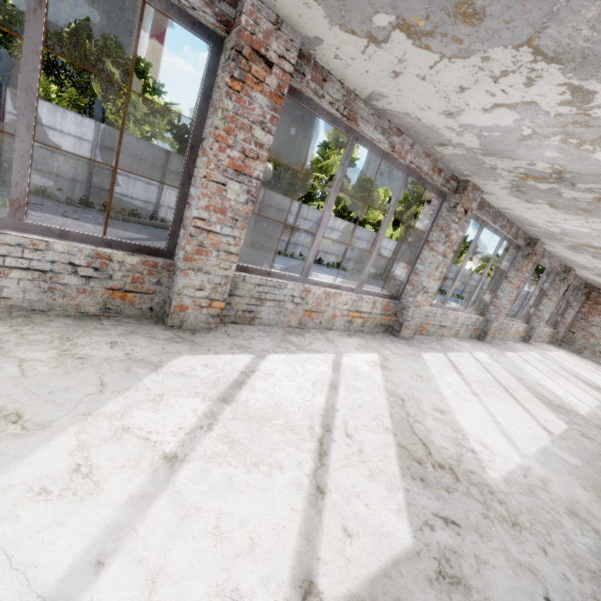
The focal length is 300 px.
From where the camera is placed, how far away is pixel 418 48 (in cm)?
250

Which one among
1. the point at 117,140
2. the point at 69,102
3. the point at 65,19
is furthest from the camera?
the point at 65,19

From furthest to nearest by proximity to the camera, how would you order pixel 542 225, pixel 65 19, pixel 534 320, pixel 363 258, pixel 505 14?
pixel 65 19 > pixel 363 258 > pixel 534 320 > pixel 542 225 > pixel 505 14

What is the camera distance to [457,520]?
2145mm

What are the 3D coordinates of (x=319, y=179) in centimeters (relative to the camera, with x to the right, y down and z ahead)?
(155, -974, 2425)

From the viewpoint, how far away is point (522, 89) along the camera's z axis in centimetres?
254

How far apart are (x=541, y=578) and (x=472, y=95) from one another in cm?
386

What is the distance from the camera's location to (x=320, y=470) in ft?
7.08

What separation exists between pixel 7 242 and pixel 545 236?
10.1 metres

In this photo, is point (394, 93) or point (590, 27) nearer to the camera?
point (590, 27)

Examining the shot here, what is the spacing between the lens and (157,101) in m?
18.3

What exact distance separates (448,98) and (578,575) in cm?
408

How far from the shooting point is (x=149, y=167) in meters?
15.2

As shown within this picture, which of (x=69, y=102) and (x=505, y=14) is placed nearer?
(x=505, y=14)

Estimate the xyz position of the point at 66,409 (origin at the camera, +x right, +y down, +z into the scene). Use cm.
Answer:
(-149, 70, 191)

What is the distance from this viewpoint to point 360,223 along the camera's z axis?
29.4 meters

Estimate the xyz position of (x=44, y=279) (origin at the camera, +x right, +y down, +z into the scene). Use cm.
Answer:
(-231, -19, 271)

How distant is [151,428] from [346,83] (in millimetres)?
4005

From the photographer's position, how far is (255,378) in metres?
2.98

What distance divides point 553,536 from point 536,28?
11.9 feet

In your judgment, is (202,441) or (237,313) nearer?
(202,441)

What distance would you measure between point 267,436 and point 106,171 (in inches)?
656

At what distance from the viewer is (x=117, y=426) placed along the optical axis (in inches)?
75.8
